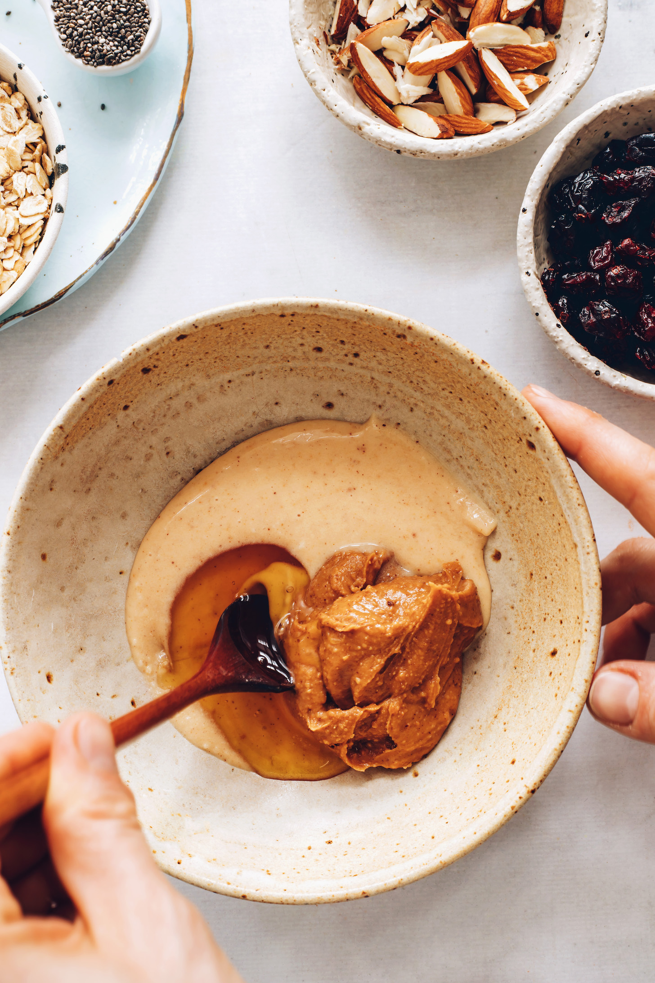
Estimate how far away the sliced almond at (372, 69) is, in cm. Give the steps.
Opposite edges: (351, 42), (397, 103)
Actual size ≈ 2.7 cm
Apparent size = √((397 - 351)² + (103 - 42)²) = 76 px
Focal length ≈ 1710 px
Depth = focal length · actual size / apparent size = 1710 · 2.7 / 76 = 60.8 cm
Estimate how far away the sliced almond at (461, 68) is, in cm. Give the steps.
Opposite edges: (438, 18), (475, 93)
Actual size ≈ 3.0 cm
Apparent size = √((475 - 438)² + (93 - 18)²) = 84 px
Depth = focal length · actual size / apparent size = 1710 · 3.0 / 84 = 61.1 cm
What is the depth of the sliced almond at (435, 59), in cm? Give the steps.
Opposite edges: (407, 70), (472, 45)
Actual size ≈ 2.4 cm
Apparent size = √((472 - 407)² + (70 - 45)²) = 70 px
Depth = focal length · actual size / apparent size = 1710 · 2.4 / 70 = 58.6 cm
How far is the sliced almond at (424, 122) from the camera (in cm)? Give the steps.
Opposite edges: (393, 110), (454, 135)
Actual size ≈ 2.3 cm
Apparent size = √((454 - 393)² + (135 - 110)²) = 66 px
Depth = focal length · actual size / apparent size = 1710 · 2.3 / 66 = 59.6 cm
